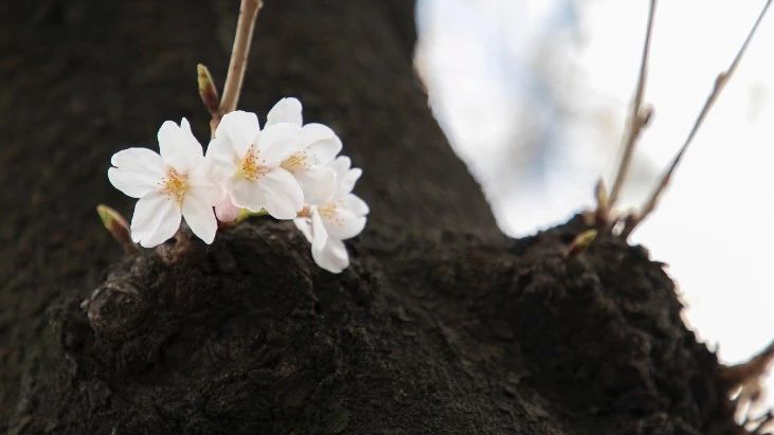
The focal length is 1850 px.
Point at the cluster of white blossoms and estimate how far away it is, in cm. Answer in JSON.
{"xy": [246, 181], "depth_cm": 55.3}
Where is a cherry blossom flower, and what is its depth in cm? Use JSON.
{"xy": [168, 186], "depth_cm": 55.0}
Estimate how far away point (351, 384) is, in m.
0.56
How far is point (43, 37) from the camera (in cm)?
72.2
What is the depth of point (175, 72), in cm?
70.0
